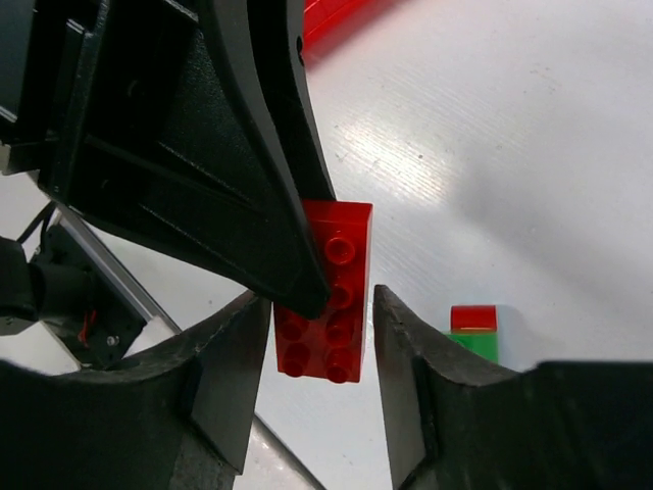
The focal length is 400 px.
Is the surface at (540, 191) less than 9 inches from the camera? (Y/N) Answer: N.
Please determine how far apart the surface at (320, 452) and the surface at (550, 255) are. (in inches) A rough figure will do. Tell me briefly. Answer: It's about 10 inches.
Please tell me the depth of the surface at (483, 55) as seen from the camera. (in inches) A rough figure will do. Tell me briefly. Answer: The surface at (483, 55) sits about 13 inches away.
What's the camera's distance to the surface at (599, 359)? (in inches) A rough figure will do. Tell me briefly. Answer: 11 inches.
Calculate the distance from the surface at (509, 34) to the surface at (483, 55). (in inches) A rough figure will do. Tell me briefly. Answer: It comes to 1 inch.
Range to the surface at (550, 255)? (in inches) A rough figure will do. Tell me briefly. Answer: Estimated at 12 inches.
